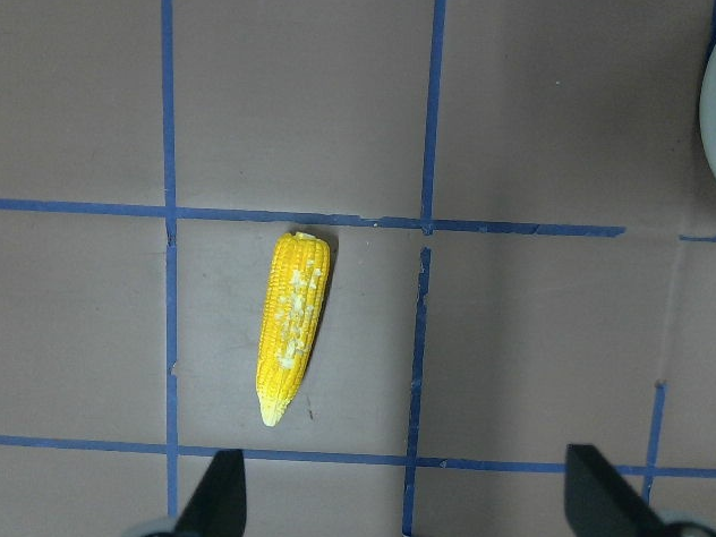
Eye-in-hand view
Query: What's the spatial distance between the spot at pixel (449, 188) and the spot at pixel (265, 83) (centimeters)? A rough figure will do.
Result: Estimated: 19 cm.
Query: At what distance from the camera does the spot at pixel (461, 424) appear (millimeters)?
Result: Depth: 517 mm.
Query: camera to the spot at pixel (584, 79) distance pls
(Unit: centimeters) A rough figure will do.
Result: About 46 cm.
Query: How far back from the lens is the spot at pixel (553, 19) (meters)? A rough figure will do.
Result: It's about 0.46 m away.
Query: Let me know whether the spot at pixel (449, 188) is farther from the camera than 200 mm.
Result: yep
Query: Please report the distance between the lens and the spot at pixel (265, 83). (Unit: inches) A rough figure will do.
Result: That's 18 in.
